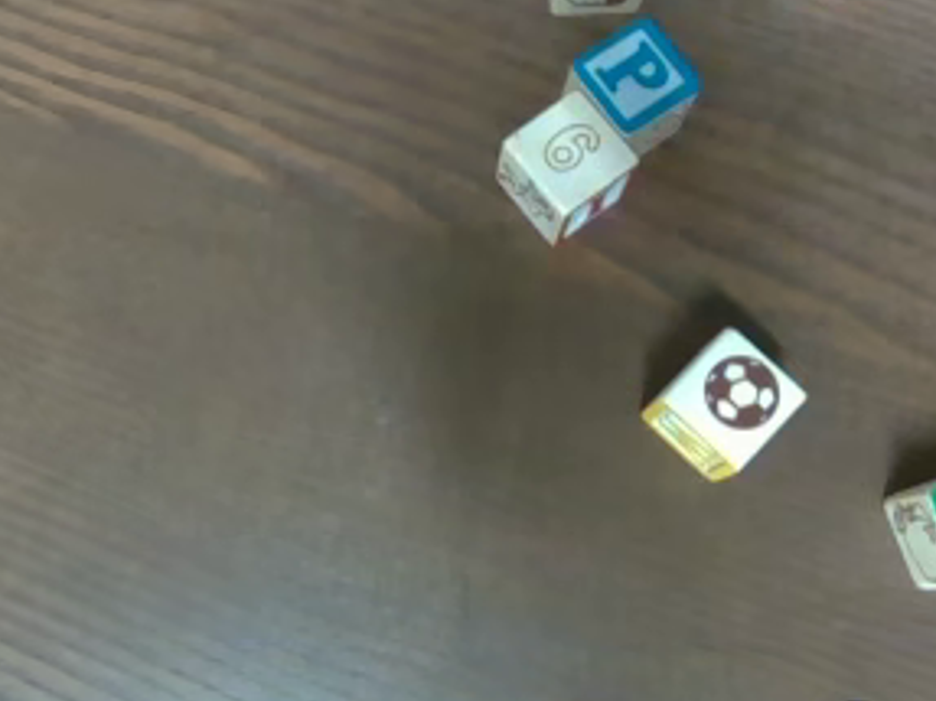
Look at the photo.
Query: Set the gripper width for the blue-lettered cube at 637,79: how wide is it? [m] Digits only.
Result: 0.036
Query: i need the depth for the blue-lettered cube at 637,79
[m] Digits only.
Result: 0.323
